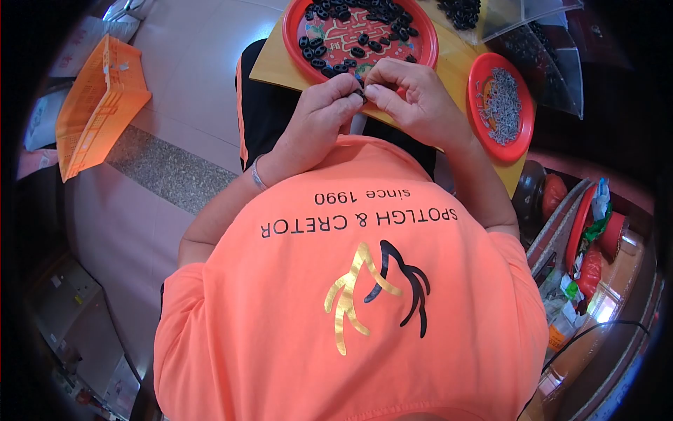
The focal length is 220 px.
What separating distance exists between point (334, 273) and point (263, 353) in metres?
0.075

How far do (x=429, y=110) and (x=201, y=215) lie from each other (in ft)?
0.988

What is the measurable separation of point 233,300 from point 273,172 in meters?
0.134

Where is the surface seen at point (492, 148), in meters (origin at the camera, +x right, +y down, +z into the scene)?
(0.298, -0.149, 0.333)

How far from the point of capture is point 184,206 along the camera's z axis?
0.810 meters

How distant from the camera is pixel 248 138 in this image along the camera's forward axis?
1.161 feet

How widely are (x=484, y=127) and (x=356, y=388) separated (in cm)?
45.2

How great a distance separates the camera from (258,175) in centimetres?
21.6

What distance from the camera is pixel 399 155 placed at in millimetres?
289

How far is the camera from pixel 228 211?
0.759 ft

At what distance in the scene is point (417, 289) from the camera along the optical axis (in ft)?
0.469

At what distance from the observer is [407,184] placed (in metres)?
0.194

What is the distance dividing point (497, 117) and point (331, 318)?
470mm

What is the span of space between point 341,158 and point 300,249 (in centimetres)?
12.2

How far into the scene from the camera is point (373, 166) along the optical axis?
0.222 meters

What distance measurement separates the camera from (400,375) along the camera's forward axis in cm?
11.3

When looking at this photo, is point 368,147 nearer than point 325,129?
No

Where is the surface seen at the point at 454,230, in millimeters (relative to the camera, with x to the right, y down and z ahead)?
(98, 6, 172)

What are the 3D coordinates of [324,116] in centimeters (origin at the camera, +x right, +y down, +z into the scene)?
(-1.6, -9.5, 17.5)
